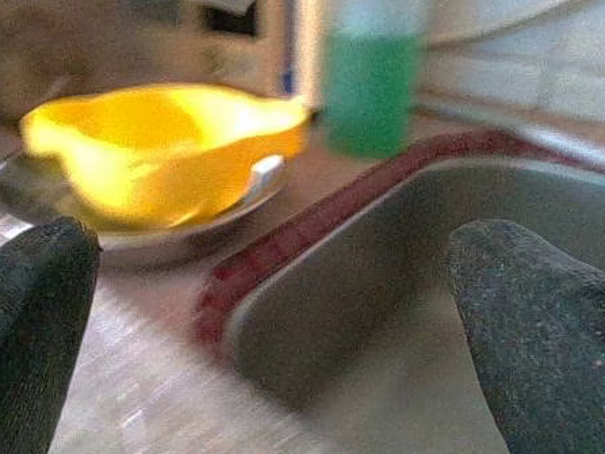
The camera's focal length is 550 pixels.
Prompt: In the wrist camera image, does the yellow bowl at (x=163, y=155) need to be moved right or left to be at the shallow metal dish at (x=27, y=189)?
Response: left

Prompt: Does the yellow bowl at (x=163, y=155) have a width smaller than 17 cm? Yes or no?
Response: yes

